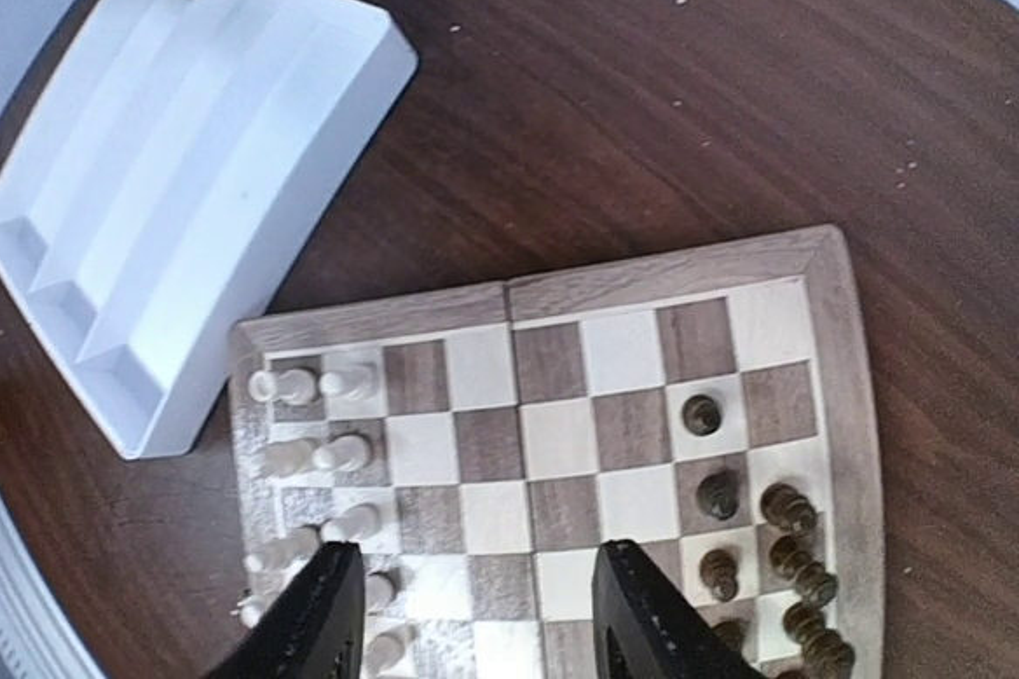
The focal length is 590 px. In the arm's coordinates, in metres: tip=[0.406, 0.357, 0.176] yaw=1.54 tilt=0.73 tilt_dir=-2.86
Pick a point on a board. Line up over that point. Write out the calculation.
Board: pixel (426, 309)
Going straight down, the gripper lands at: (571, 483)
Offset right in the image ≈ -0.058 m
Offset up in the image ≈ 0.074 m
Image right, in the arm's axes = (cos(yaw), sin(yaw)) = (cos(1.54), sin(1.54)) = (0.031, 1.000)
Image up, in the arm's axes = (-sin(yaw), cos(yaw)) = (-1.000, 0.031)
Move = offset right × image right + offset up × image up = -0.058 × (0.031, 1.000) + 0.074 × (-1.000, 0.031) = (-0.076, -0.056) m
Goal = tip + move = (0.406, 0.357) + (-0.076, -0.056) = (0.330, 0.301) m
Distance to move = √((-0.076)² + (-0.056)²) = 0.094 m
Lined up already (within 0.02 m)? 0.094 ≥ 0.02, so no
